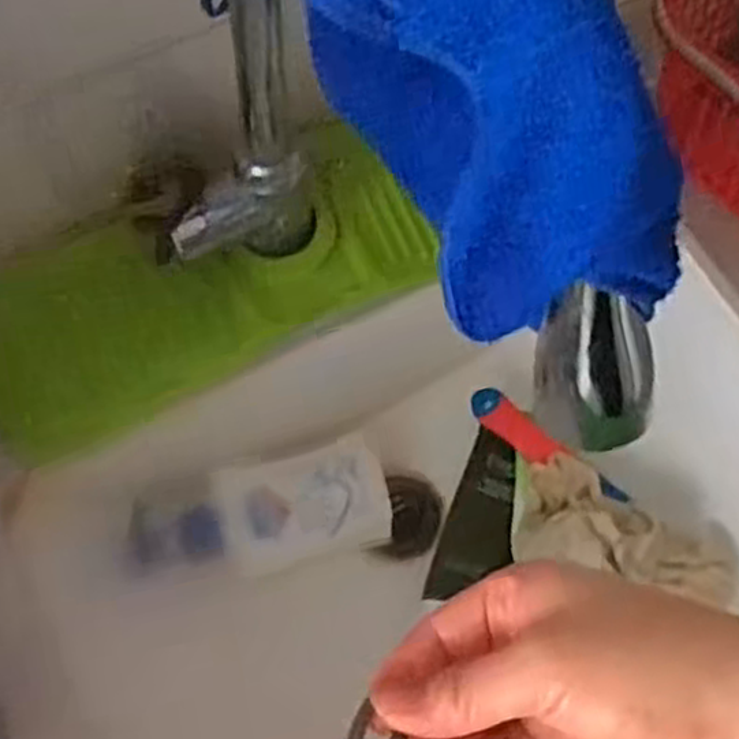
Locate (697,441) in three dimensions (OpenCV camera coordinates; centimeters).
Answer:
(20.9, 4.6, 65.2)

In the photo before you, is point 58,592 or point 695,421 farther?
point 695,421

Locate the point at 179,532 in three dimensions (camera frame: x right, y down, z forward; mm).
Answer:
(-115, 99, 619)

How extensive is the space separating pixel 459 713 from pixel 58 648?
1.005 ft

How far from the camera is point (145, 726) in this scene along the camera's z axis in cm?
53.8

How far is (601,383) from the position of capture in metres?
0.42

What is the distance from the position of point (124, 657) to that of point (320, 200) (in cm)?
28.1

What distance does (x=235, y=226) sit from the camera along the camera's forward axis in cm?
55.4

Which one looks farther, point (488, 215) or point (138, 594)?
point (138, 594)

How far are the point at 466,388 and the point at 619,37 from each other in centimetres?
40.5

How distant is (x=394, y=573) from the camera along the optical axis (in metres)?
0.68

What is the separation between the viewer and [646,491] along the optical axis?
680 mm

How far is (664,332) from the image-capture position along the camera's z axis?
653 millimetres

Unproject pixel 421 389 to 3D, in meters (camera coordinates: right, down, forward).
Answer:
(0.036, 0.015, 0.720)

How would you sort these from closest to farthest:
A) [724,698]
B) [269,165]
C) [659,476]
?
[724,698] < [269,165] < [659,476]

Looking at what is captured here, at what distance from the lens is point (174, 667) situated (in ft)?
1.87

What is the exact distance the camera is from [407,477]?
713 millimetres

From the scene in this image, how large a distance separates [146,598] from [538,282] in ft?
1.07

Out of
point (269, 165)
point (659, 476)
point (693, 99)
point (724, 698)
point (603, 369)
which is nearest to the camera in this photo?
point (724, 698)

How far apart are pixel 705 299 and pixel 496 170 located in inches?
12.26

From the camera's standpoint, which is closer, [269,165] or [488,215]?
[488,215]

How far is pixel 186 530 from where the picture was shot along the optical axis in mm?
623
